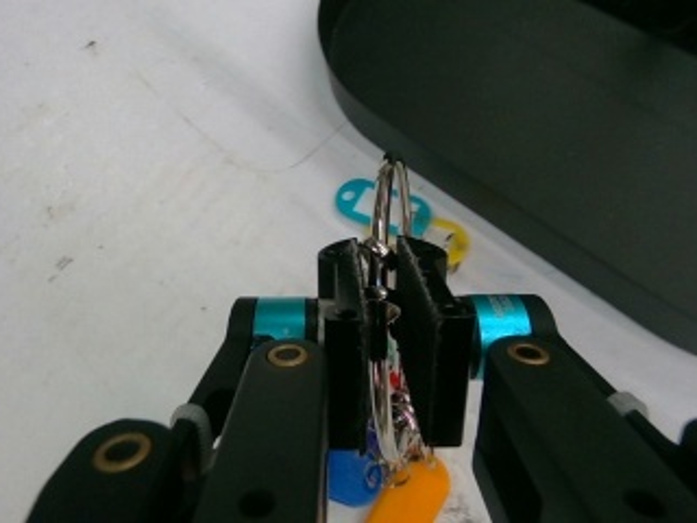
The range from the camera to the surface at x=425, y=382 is 3.3 inches.
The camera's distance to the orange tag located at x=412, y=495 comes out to 7.2 inches.
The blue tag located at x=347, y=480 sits 7.2 inches from the camera.
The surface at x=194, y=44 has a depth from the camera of 10.9 inches.
